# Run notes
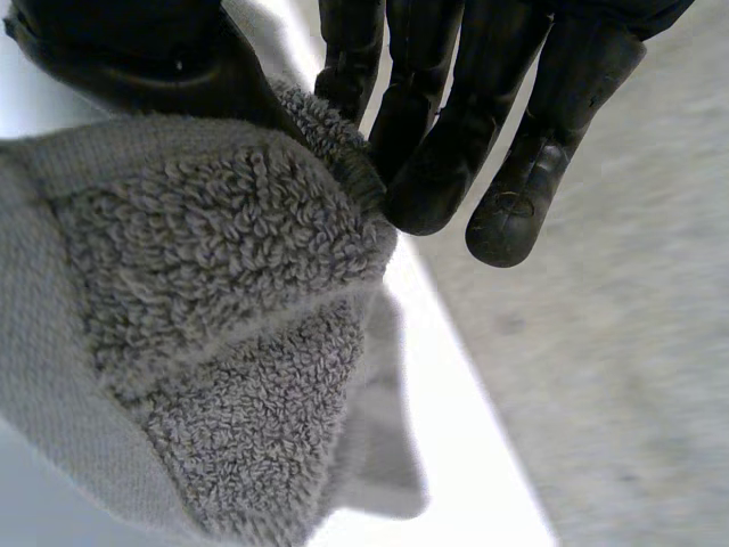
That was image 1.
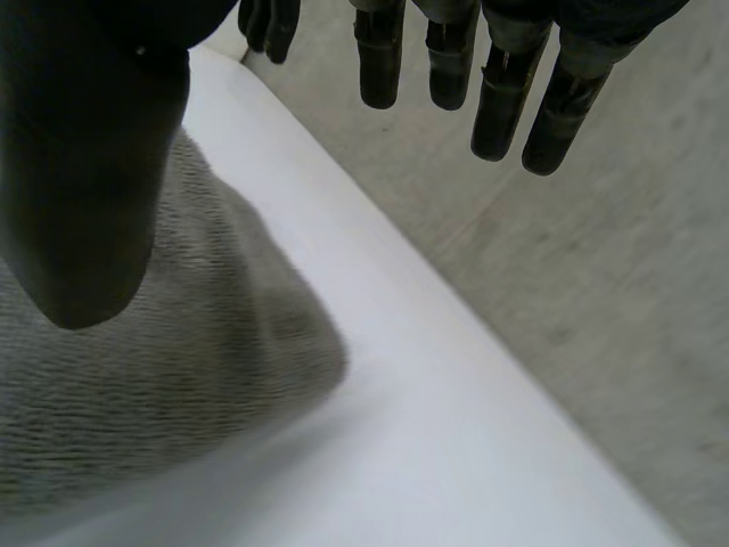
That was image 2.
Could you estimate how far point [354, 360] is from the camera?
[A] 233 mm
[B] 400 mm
B
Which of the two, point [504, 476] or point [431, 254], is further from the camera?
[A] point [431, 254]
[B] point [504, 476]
A
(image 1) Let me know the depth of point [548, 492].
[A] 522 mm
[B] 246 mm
A
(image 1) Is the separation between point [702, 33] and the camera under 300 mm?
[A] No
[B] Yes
A
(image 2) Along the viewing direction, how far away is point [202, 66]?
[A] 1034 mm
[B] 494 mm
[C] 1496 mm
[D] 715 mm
D
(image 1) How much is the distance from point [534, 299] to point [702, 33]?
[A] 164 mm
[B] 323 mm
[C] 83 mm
B
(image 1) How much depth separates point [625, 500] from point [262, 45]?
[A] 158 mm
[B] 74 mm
B
